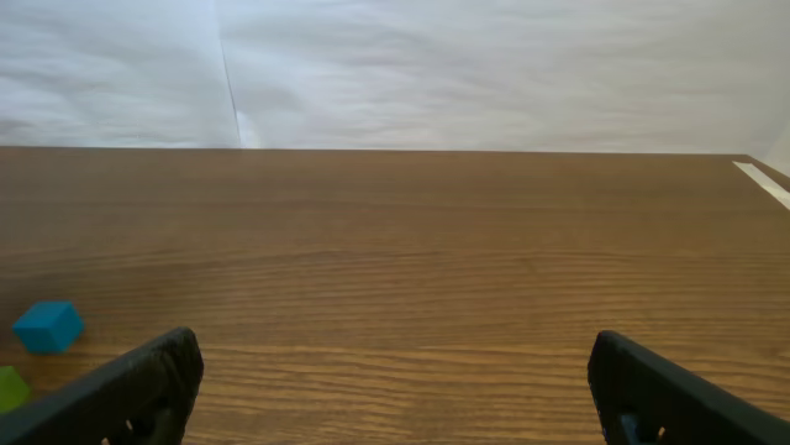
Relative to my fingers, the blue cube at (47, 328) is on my left.
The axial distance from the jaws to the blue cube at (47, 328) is 14.5 cm.
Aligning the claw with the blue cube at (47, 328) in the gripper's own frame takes 25.5 cm left and 13.0 cm down.
